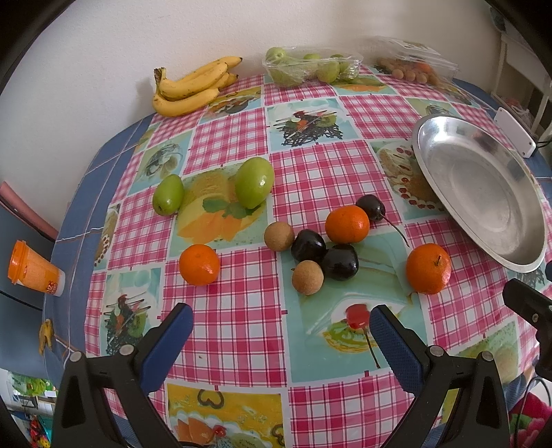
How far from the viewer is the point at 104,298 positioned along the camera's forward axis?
20.8 cm

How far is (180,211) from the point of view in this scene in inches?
9.42

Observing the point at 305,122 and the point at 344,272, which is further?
the point at 305,122

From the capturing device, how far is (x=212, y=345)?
0.164m

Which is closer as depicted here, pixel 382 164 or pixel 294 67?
pixel 382 164

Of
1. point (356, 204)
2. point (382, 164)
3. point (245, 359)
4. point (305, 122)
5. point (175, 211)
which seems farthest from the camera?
point (305, 122)

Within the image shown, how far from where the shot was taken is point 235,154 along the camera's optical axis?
0.263 meters

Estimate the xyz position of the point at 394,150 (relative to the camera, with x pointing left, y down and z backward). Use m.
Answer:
(-0.143, -0.115, -0.218)

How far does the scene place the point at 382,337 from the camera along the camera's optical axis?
87mm

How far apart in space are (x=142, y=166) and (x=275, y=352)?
372mm

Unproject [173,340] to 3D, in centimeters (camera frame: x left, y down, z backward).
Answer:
(4.8, 4.4, -8.0)

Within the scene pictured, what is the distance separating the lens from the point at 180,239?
0.220 m

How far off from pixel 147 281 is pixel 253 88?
410mm

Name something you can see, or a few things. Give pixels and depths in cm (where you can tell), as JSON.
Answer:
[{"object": "whole orange cup", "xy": [32, 267]}, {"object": "checked tablecloth", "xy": [242, 331], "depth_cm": 16.6}, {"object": "metal plate", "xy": [483, 193]}]

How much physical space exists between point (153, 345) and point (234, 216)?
16.7 centimetres

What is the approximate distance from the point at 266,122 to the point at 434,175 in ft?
0.798

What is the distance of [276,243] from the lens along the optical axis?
17.3 centimetres

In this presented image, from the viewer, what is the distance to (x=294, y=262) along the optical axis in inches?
7.27
